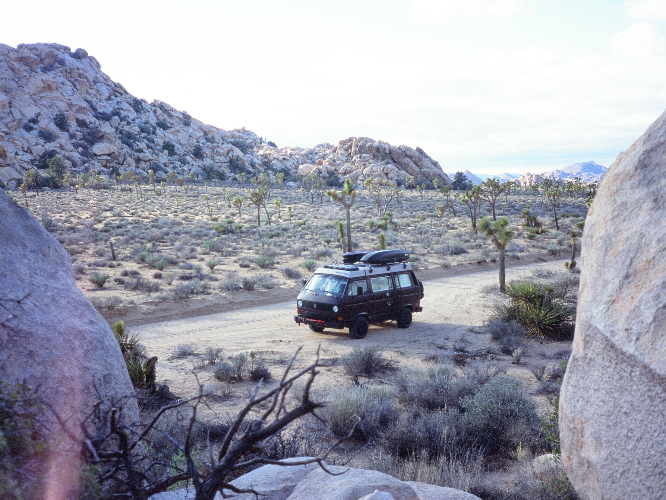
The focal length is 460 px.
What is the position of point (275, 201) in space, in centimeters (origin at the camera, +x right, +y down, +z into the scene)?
(-665, -555, 5276)

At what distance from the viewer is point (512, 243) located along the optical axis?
35.6 meters

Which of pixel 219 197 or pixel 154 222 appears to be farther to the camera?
pixel 219 197

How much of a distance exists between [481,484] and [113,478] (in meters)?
4.01

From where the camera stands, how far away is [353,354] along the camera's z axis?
418 inches

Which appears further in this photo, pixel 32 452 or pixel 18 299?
pixel 18 299

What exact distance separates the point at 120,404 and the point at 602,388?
4.16m

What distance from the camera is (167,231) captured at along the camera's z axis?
3474cm

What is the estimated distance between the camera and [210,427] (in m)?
6.89

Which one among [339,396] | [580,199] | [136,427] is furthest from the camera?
[580,199]

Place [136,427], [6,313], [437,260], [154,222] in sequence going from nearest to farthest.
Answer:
[6,313], [136,427], [437,260], [154,222]

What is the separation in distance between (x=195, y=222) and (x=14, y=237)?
130 ft

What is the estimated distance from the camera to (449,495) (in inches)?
163

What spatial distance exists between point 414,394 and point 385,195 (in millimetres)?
67251

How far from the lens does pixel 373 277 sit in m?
13.6

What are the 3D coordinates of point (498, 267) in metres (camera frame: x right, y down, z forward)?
(10.01, 1.06, 28.38)

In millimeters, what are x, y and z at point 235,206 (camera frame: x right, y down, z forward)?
(-10867, -4854, 50752)

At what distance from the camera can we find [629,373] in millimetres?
3653

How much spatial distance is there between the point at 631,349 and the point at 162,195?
66.6 meters

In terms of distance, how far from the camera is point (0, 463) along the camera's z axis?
1788 millimetres

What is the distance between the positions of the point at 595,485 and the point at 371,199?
67513mm

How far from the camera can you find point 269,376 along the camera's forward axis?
9.91 m
